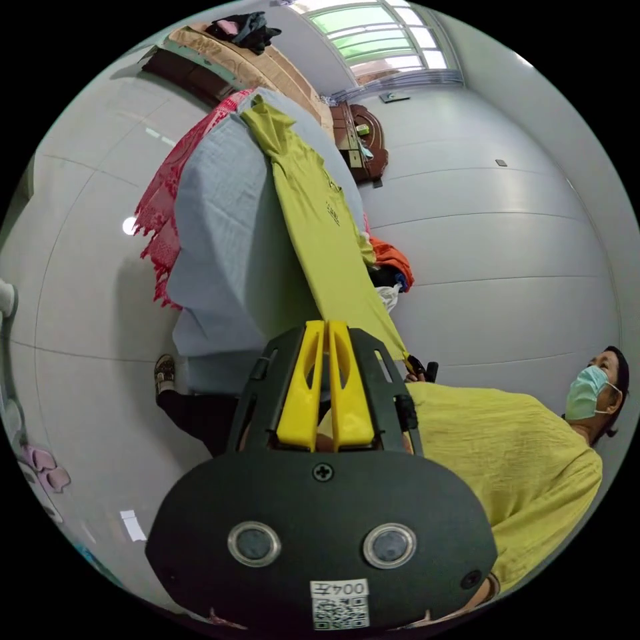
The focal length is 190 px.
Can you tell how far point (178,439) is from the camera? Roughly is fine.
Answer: 665 mm
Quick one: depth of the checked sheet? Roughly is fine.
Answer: I can't answer that: there isn't a checked sheet in the photo.
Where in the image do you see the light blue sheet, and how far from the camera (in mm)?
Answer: (227,240), 250 mm
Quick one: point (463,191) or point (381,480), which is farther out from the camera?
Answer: Point (463,191)
